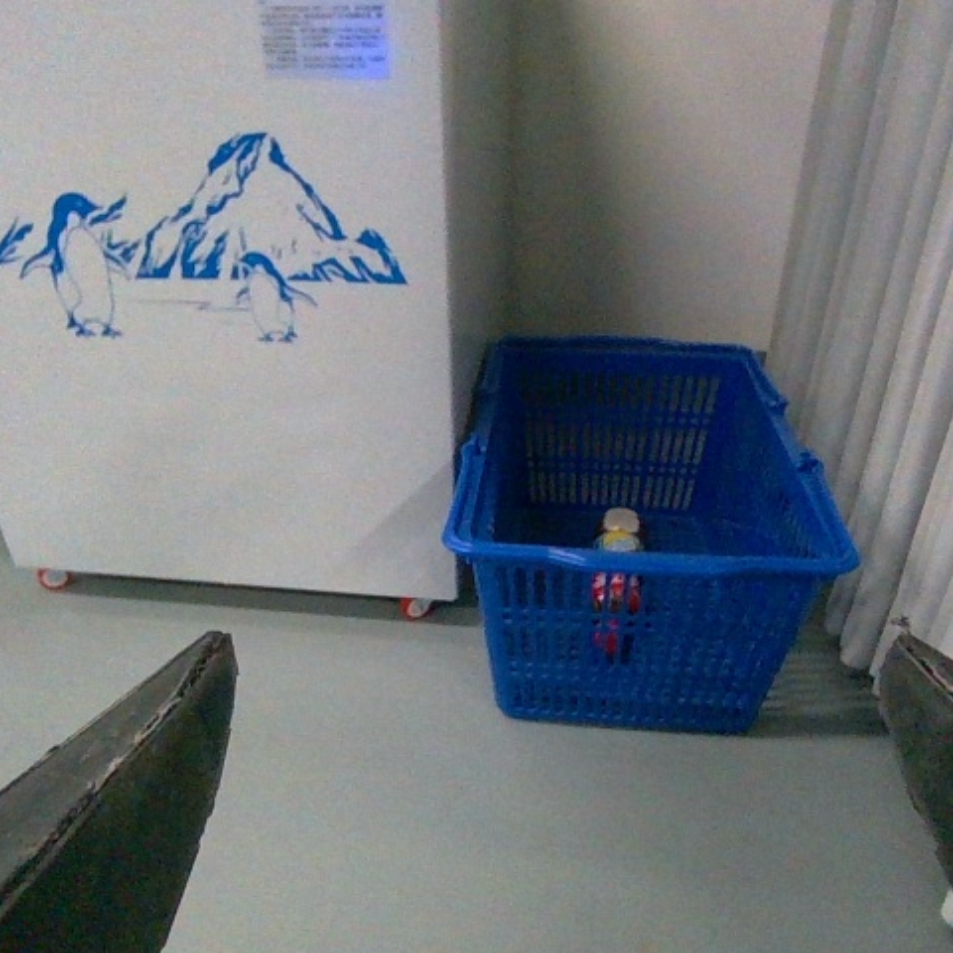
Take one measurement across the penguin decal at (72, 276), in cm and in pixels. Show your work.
Physical size ≈ 12.8 cm
Edges: (67, 329), (81, 195)
Size in pixels = √((81 - 67)² + (329 - 195)²) = 135 px
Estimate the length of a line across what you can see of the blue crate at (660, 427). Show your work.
Physical size ≈ 33.1 cm
Edges: (450, 520), (854, 548)
Size in pixels = √((854 - 450)² + (548 - 520)²) = 405 px
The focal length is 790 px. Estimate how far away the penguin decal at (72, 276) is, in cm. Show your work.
Depth = focal length · physical size / size in pixels = 790 · 12.8 / 135 = 74.9 cm
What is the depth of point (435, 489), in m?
0.811
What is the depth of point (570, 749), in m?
0.775
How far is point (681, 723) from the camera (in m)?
0.790
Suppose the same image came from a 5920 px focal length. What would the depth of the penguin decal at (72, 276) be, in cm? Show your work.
Depth = focal length · physical size / size in pixels = 5920 · 12.8 / 135 = 561.3 cm
